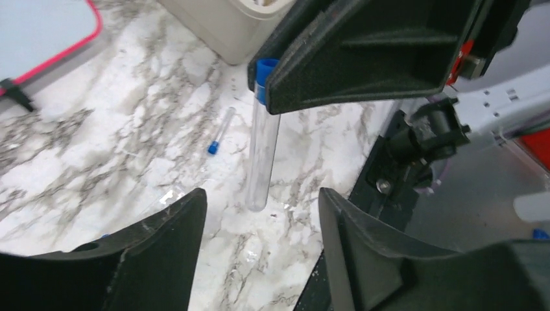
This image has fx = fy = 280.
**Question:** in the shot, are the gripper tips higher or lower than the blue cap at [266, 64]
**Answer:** lower

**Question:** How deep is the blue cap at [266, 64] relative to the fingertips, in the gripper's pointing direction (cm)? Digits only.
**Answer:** 2.3

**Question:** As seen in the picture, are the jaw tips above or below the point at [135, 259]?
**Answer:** above

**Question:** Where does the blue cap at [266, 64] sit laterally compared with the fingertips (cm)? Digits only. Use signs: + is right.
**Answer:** 0.3

